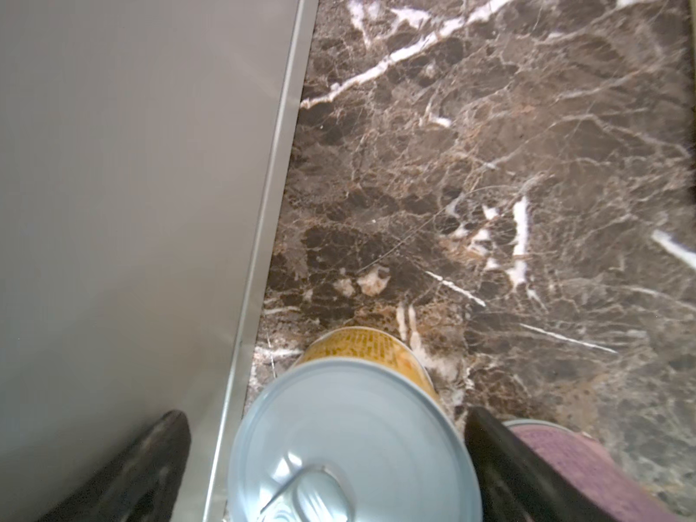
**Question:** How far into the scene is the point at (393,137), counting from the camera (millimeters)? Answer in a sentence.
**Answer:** Along the camera's viewing axis, the point at (393,137) is 154 millimeters out.

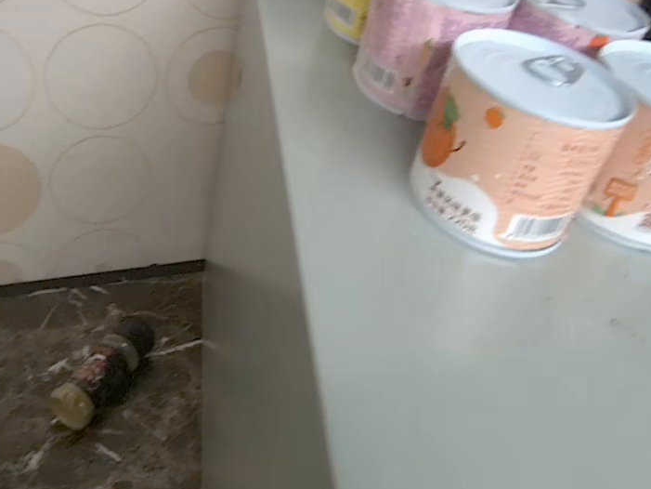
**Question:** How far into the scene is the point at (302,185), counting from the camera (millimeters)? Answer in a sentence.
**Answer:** Along the camera's viewing axis, the point at (302,185) is 277 millimeters out.

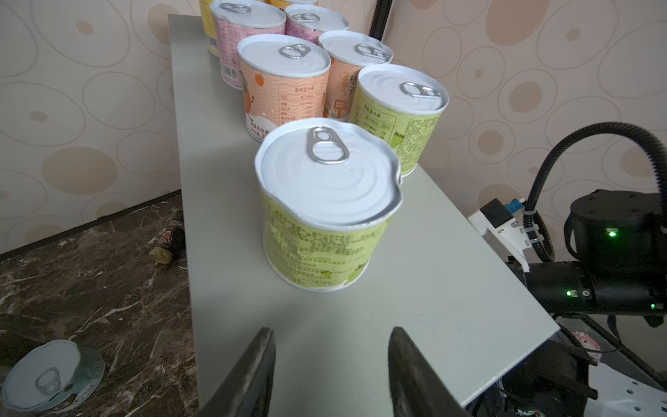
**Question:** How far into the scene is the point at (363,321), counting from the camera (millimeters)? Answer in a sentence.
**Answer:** Along the camera's viewing axis, the point at (363,321) is 134 millimeters out.

